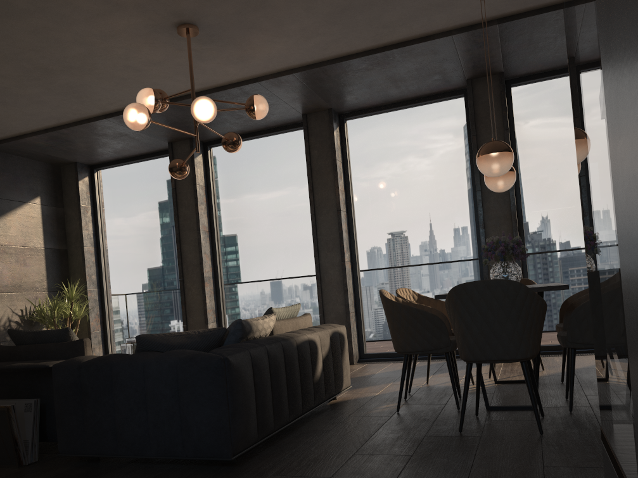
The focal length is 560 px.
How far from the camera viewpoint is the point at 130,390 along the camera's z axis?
2.83m

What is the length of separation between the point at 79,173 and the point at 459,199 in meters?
5.25

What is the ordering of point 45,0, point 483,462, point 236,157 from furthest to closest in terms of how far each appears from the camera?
point 236,157, point 45,0, point 483,462

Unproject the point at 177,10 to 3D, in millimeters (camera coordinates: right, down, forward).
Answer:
(-1061, -1708, 4376)

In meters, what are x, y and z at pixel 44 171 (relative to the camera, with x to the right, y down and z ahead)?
(-3.80, -0.92, 7.87)

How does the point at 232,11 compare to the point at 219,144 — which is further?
the point at 219,144

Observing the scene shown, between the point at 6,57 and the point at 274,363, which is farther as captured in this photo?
the point at 6,57

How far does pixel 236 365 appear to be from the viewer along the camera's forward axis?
2.74 meters

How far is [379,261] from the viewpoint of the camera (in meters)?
6.68

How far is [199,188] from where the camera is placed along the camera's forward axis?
7359mm

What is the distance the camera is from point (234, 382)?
2.71 meters

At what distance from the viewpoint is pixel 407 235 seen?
21.6 ft

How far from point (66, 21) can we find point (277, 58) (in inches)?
71.1

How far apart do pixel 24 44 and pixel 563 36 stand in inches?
184

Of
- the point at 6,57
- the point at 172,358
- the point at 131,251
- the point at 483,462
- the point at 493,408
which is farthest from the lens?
the point at 131,251

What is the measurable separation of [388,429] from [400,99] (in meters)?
4.38

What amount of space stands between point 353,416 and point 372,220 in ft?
11.3

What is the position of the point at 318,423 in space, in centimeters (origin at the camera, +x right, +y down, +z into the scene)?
(0, 120, 355)

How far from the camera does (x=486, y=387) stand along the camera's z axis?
14.1 ft

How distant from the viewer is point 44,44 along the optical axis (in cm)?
470

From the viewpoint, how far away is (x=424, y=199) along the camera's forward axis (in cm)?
655

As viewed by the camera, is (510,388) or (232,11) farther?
(232,11)

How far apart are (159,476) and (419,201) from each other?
4.64m
